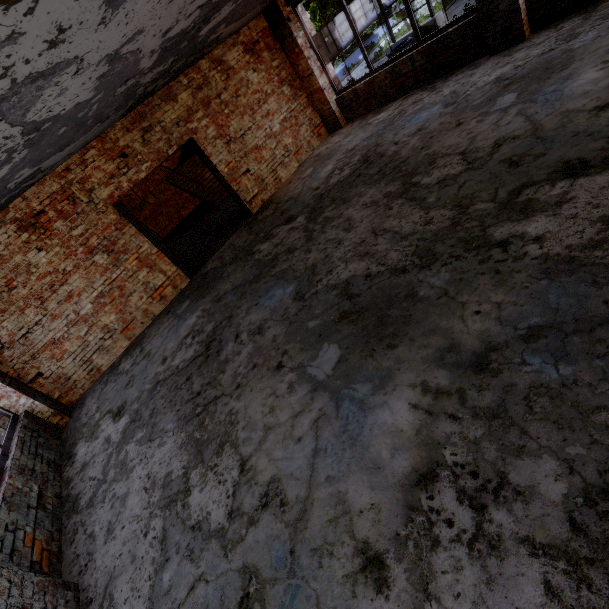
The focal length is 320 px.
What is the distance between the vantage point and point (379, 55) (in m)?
22.1

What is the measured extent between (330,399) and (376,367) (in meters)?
0.47

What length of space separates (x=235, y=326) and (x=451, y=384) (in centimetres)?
317

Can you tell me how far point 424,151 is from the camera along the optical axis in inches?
195

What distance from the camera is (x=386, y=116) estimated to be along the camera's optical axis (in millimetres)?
7420

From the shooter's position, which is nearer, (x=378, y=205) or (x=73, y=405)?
(x=378, y=205)

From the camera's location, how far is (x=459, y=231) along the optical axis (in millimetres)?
3211

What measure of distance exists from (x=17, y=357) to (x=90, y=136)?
4.30m

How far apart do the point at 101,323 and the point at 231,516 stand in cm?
572

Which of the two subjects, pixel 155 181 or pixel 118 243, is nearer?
pixel 118 243

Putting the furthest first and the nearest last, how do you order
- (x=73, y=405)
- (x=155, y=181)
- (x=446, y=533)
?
(x=155, y=181), (x=73, y=405), (x=446, y=533)

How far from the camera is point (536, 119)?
3784 mm

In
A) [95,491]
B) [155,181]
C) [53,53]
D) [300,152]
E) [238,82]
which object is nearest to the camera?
[53,53]

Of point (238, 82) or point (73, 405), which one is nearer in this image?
point (73, 405)

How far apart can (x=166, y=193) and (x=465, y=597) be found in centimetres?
1715

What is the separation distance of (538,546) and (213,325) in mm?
4505

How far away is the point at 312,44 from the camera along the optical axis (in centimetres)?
822

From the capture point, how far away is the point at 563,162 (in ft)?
9.95

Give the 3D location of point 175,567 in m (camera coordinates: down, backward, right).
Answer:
(2.04, -2.42, -1.00)

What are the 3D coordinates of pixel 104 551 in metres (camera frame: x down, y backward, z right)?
(2.37, -2.99, -1.92)

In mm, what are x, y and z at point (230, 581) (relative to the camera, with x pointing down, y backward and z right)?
(1861, -2099, -497)

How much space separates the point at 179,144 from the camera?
7.20 meters

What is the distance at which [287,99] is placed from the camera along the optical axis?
8710 millimetres
